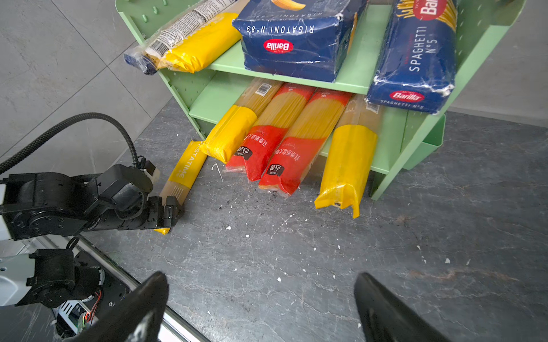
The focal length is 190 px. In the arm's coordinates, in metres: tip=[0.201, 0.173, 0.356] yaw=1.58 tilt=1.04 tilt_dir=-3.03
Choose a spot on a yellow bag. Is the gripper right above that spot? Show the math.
Yellow bag: pixel (356, 131)
Where the gripper would land: (292, 296)
Offset right in the image ≈ 0.137 m
Offset up in the image ≈ 0.236 m
Image right, in the arm's axes = (cos(yaw), sin(yaw)) = (cos(1.58), sin(1.58)) = (-0.009, 1.000)
Image up, in the arm's axes = (-sin(yaw), cos(yaw)) = (-1.000, -0.009)
Move = offset right · image right + offset up · image up = 0.137 · (-0.009, 1.000) + 0.236 · (-1.000, -0.009) = (-0.237, 0.135) m
Goal = tip + move = (0.201, 0.173) + (-0.237, 0.135) = (-0.036, 0.308) m
Distance to move = √((-0.237)² + 0.135²) = 0.273 m
Lined up (within 0.02 m)? 0.273 ≥ 0.02, so no
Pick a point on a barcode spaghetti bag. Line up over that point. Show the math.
Barcode spaghetti bag: pixel (295, 153)
Where the gripper would land: (292, 296)
Offset right in the image ≈ 0.025 m
Offset up in the image ≈ 0.202 m
Image right, in the arm's axes = (cos(yaw), sin(yaw)) = (cos(1.58), sin(1.58)) = (-0.009, 1.000)
Image up, in the arm's axes = (-sin(yaw), cos(yaw)) = (-1.000, -0.009)
Move = offset right · image right + offset up · image up = 0.025 · (-0.009, 1.000) + 0.202 · (-1.000, -0.009) = (-0.202, 0.023) m
Goal = tip + move = (0.201, 0.173) + (-0.202, 0.023) = (-0.001, 0.196) m
Distance to move = √((-0.202)² + 0.023²) = 0.203 m
Lined up before the move (within 0.02 m)? 0.203 ≥ 0.02, so no
